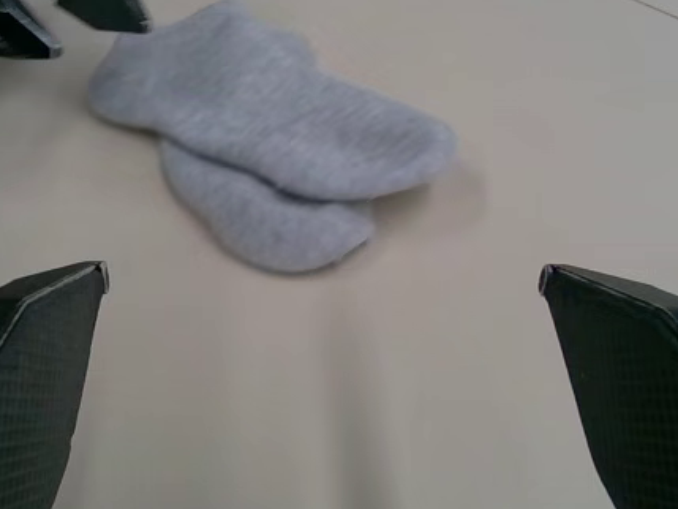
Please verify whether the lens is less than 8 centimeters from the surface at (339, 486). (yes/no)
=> no
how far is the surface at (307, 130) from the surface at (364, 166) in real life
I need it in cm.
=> ~3.1 centimeters
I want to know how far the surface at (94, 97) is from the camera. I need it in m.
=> ~0.283 meters
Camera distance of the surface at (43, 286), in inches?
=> ~3.1 inches
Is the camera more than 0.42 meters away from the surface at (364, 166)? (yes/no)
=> no
